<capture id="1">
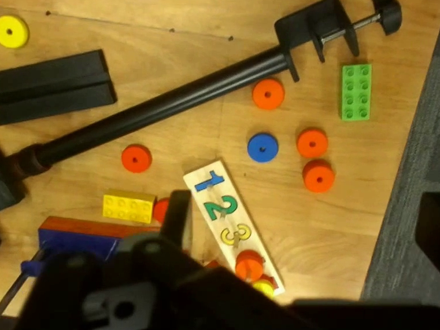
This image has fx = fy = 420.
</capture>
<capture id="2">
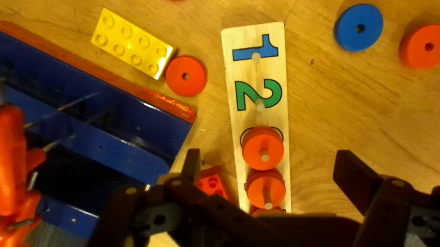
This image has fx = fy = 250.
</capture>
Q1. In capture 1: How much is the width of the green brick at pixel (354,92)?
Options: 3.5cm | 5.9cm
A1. 3.5cm

